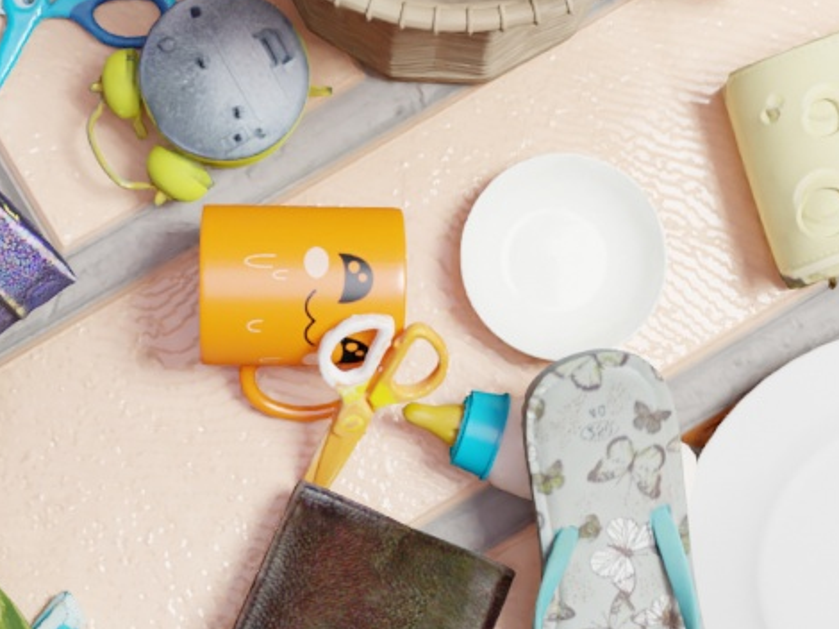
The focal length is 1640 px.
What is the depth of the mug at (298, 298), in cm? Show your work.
Endpoints: (303, 206), (303, 422)
Real size: about 10.6 cm
Size in the image = 422 - 206 = 216 px
Distance from the camera = focal length * real size / size in the image = 1640 * 10.6 / 216 = 80.5 cm
